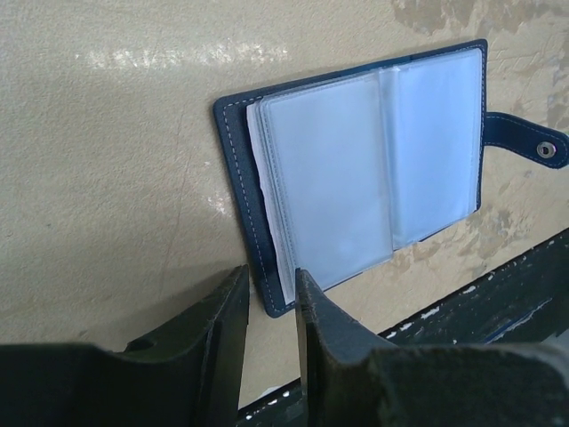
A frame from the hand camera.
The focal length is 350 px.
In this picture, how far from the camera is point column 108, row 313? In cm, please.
Estimated at 13.3 cm.
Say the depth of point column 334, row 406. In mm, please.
The camera is 54 mm from point column 334, row 406.
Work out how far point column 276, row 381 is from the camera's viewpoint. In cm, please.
I'd estimate 18.7 cm.
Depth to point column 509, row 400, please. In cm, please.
Estimated at 3.0 cm.
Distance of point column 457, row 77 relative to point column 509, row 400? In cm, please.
About 18.2 cm.
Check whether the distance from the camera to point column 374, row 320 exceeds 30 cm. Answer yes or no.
No
